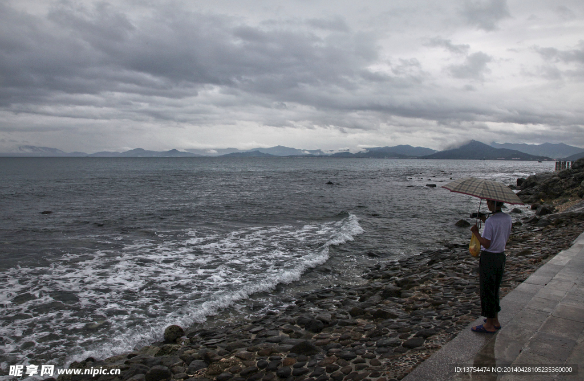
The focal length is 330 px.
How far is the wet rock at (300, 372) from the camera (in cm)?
548.8
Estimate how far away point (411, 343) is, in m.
5.73
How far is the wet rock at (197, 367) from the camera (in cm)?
596.5
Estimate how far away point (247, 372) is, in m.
5.65
